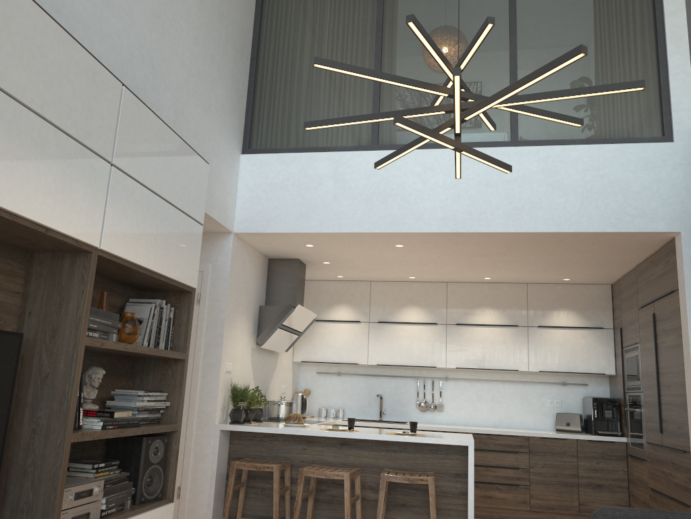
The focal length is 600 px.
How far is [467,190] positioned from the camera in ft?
15.5

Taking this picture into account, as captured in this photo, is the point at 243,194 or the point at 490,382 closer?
the point at 243,194

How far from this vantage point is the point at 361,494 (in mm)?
4392

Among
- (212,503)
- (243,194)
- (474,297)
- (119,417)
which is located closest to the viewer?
(119,417)

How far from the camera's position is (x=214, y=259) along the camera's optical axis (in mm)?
4995

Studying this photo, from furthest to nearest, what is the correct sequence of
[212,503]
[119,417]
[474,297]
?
[474,297]
[212,503]
[119,417]

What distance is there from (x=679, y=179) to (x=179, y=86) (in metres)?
3.67

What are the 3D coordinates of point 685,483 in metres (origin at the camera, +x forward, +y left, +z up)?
(4.25, -2.41, -1.59)

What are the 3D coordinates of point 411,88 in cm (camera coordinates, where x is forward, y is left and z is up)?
(209, -23, 60)

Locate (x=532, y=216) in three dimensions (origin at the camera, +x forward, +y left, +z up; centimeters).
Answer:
(459, -143, 33)

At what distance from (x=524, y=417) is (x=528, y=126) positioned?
3308mm

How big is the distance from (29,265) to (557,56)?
4.20 metres

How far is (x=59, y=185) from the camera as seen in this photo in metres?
2.33

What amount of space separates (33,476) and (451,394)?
5002 mm

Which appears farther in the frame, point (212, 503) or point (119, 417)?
point (212, 503)

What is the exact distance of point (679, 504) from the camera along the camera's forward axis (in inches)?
171

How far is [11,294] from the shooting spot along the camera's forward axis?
8.30 feet

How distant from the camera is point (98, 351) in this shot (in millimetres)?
3018

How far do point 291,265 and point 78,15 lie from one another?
326 cm

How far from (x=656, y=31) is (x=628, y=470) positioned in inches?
155

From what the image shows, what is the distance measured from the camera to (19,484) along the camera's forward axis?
7.87 ft

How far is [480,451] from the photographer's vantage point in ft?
19.6

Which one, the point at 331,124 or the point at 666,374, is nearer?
the point at 331,124
